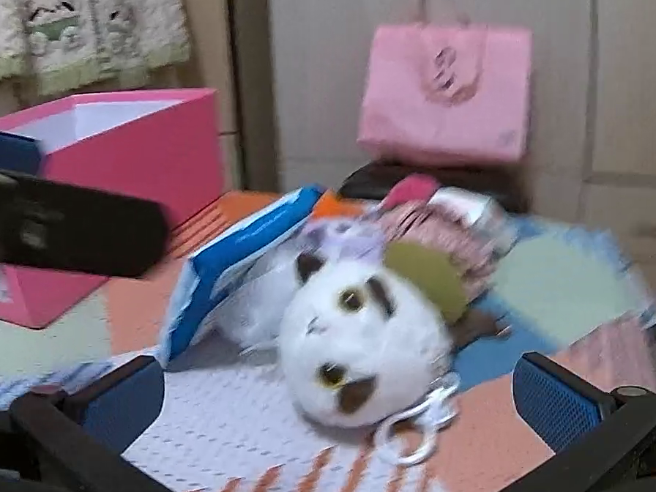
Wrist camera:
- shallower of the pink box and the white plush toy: The white plush toy.
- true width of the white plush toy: 3.1 inches.
